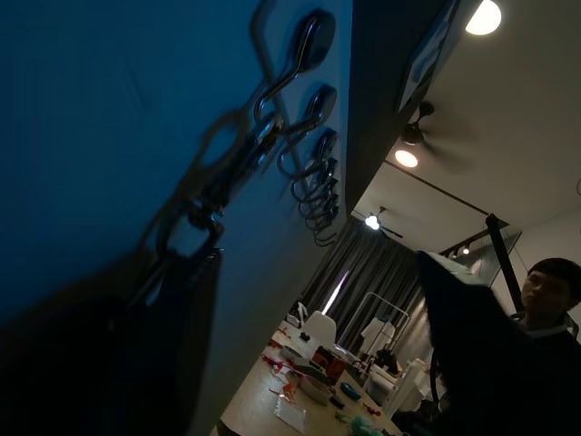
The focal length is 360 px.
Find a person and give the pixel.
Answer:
[546, 292]

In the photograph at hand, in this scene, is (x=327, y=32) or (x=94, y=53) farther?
(x=327, y=32)

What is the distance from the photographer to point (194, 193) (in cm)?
9.0

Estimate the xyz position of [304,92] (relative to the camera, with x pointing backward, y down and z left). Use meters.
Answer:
(-0.110, -0.038, -0.004)

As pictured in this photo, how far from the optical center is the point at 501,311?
0.078m

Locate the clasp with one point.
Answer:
(248,161)

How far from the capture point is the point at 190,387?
78 millimetres

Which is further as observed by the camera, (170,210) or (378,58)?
(378,58)

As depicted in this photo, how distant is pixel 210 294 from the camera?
91 mm

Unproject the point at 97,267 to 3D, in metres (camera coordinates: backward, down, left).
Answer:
(-0.077, 0.010, 0.041)

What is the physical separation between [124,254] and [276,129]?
0.054 m

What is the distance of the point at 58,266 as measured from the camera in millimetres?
69

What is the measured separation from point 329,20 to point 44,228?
80mm

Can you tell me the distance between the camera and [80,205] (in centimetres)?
6.6

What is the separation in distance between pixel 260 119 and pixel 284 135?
19 mm

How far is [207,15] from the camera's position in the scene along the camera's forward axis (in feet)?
0.211

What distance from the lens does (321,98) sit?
0.123 meters

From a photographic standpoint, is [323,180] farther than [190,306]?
Yes

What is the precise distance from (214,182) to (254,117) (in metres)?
0.020
